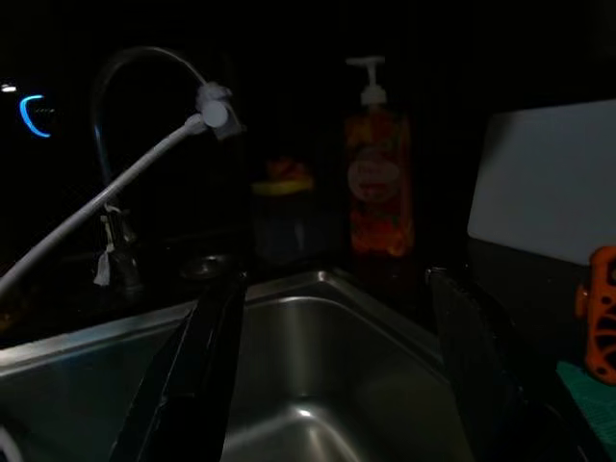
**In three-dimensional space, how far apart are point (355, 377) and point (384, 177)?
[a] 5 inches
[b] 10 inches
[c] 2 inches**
b

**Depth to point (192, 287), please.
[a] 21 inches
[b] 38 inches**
a

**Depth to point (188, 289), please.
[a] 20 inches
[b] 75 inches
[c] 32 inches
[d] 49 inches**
a

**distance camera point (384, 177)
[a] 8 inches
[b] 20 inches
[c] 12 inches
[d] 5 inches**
b

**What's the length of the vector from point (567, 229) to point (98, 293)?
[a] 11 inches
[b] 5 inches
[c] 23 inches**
c

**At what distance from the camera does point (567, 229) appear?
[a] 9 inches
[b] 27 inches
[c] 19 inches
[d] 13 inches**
c

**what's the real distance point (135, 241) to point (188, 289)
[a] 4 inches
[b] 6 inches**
a

